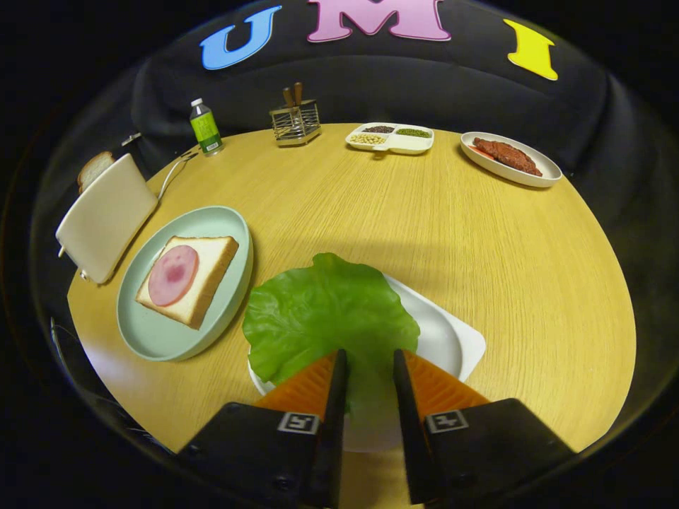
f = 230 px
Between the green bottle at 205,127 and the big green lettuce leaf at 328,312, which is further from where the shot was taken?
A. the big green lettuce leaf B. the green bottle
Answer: B
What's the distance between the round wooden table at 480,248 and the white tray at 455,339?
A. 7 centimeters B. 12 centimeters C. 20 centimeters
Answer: B
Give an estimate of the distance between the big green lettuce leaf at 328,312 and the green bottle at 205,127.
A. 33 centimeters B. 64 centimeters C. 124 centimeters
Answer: B
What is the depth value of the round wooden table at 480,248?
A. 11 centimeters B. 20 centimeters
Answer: B
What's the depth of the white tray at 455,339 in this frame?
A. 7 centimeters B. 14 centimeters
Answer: B
